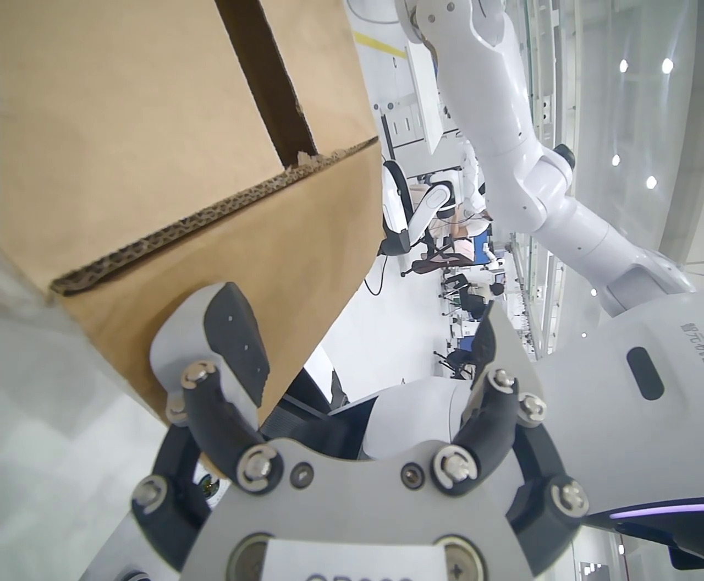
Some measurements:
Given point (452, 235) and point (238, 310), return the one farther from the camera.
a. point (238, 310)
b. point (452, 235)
b
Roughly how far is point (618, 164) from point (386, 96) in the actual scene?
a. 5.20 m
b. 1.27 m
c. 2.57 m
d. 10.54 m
a
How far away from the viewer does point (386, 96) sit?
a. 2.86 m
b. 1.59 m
a
